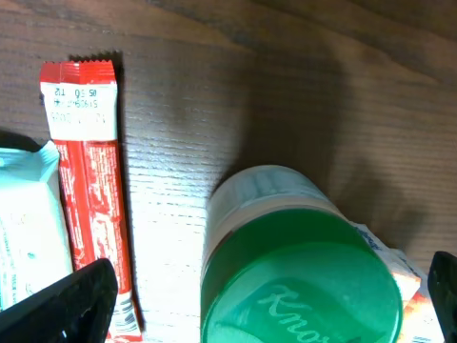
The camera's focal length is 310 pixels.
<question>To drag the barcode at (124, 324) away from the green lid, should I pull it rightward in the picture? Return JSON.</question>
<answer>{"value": "no"}</answer>
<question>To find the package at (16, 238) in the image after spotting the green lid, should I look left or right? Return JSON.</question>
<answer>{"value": "left"}</answer>
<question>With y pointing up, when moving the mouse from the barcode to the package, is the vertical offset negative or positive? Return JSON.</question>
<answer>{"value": "positive"}</answer>
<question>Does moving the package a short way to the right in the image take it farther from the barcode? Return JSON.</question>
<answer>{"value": "no"}</answer>
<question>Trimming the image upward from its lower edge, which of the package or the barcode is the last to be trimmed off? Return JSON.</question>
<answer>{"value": "the package"}</answer>
